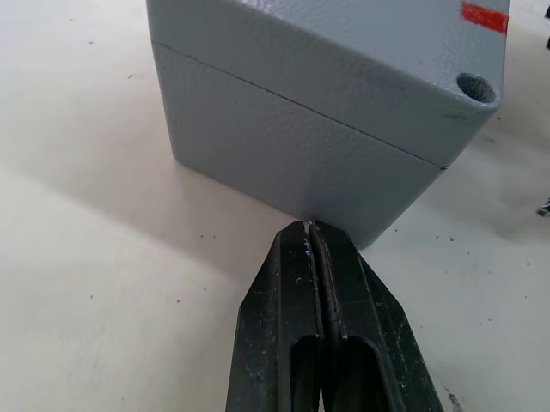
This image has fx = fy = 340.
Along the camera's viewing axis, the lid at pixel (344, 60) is 5.7cm out.
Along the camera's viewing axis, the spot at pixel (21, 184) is 9.4cm out.
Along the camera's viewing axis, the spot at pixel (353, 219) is 8.8cm out.
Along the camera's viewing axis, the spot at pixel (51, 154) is 9.9cm out.
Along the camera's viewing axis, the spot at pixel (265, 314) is 6.3cm out.
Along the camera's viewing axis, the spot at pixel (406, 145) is 6.4cm out.
